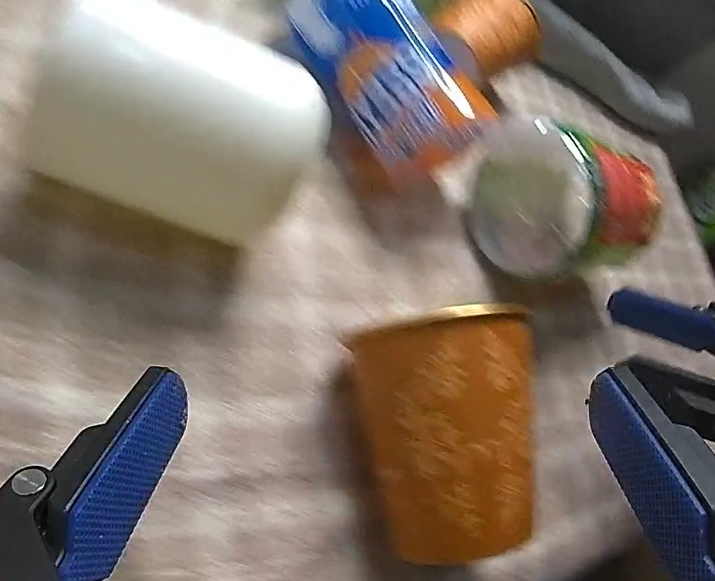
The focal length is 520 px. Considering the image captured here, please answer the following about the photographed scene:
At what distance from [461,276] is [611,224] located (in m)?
0.083

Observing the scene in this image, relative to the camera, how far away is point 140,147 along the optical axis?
14.7 centimetres

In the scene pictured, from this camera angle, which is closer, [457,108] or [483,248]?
[457,108]

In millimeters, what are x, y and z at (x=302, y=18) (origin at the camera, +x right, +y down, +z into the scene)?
(-30, -140, 244)

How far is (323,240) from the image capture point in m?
0.235

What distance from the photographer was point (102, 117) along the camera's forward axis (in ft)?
0.452

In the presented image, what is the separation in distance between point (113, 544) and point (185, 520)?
3.45 inches

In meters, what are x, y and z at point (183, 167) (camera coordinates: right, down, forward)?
(-0.055, -0.038, 0.154)

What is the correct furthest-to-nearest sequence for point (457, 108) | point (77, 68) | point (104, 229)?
point (457, 108)
point (104, 229)
point (77, 68)

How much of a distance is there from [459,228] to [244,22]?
0.169 metres

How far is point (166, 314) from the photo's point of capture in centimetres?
18.4

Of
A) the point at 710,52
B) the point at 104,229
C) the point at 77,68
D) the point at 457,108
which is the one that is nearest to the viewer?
the point at 77,68

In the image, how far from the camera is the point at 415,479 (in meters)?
0.165

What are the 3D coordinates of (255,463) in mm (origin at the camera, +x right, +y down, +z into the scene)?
(-37, 63, 180)

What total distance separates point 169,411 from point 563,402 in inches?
9.03

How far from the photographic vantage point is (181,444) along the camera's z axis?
0.555 ft

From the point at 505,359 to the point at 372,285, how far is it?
8.7 cm

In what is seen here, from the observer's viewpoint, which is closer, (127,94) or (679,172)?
(127,94)

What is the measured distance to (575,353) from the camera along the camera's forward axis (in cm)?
29.6

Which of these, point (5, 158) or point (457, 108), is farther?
point (457, 108)

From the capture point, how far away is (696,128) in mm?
620

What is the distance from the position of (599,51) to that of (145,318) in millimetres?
453

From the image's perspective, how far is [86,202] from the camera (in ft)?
0.591
